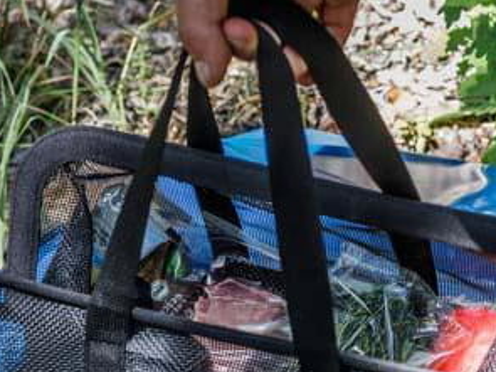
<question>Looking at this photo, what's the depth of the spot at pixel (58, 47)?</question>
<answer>173.4 cm</answer>
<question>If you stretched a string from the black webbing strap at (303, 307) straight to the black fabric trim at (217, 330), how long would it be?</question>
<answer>6.4 cm</answer>
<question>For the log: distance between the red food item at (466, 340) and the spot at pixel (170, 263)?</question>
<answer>20.4 cm</answer>
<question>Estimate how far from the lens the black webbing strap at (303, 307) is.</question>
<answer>106.0 cm</answer>
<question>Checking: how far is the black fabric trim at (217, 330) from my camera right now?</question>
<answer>110.2 cm</answer>
